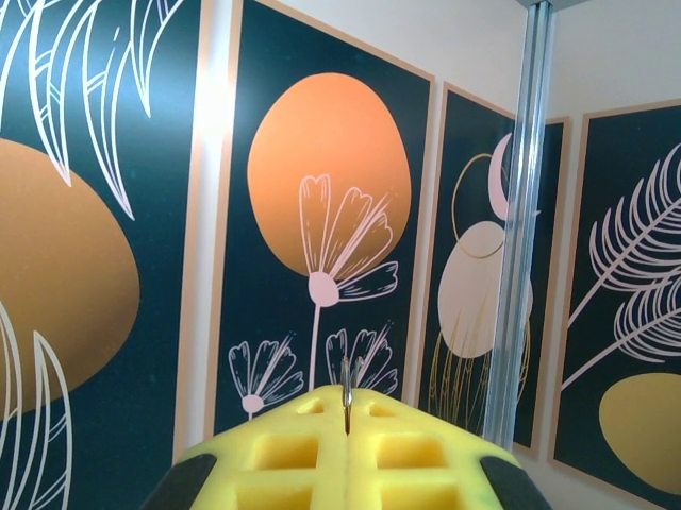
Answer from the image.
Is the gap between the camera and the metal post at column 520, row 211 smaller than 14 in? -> no
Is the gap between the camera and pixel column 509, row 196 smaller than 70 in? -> yes
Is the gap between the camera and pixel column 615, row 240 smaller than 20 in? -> no
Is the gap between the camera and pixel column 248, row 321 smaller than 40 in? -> yes
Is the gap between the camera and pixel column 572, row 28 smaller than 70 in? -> yes
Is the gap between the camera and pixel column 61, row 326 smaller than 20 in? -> yes
